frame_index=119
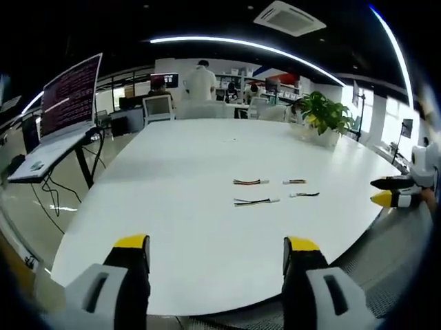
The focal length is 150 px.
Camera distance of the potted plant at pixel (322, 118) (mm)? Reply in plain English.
I'd estimate 629 millimeters.
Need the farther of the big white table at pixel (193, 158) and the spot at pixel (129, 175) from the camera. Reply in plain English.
My answer is the big white table at pixel (193, 158).
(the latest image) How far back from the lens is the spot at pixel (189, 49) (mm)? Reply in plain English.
3754 millimeters.
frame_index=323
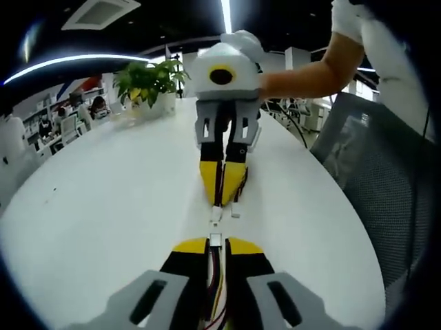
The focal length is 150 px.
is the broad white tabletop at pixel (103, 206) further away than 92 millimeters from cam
yes
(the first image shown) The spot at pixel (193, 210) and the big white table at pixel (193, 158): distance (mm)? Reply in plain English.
About 233 millimeters.
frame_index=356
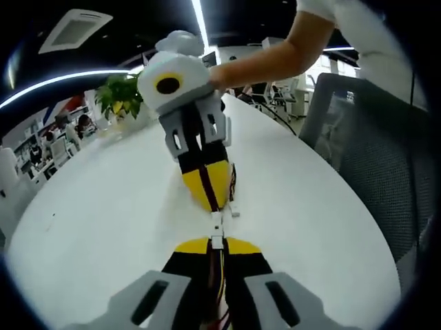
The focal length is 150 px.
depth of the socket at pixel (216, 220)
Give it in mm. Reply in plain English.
Roughly 135 millimeters.
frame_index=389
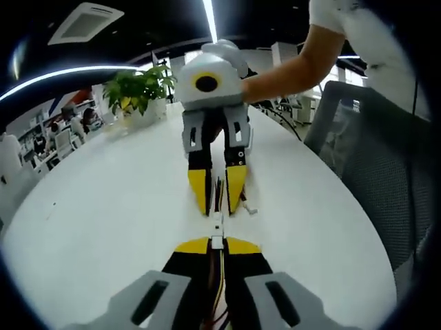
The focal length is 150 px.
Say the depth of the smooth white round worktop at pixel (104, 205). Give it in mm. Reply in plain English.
I'd estimate 173 millimeters.
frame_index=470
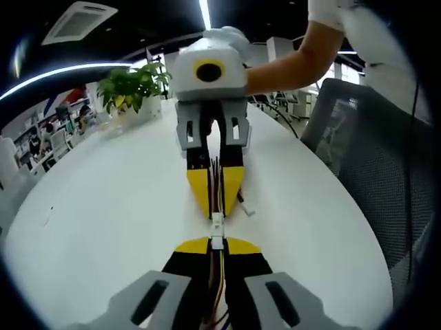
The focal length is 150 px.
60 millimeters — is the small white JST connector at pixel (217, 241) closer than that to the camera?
no
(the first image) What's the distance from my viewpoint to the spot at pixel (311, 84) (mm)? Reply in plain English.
The spot at pixel (311, 84) sits about 4731 millimeters away.
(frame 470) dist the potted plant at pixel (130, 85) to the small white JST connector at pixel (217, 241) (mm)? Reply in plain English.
That's roughly 668 millimeters.
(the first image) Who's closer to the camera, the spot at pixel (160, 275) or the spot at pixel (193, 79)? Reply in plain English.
The spot at pixel (160, 275) is in front.
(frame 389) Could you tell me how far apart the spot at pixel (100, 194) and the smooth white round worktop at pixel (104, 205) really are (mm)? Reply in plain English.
The distance is about 45 millimeters.
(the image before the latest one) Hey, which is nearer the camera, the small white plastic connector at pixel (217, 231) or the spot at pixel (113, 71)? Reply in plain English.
The small white plastic connector at pixel (217, 231), I think.
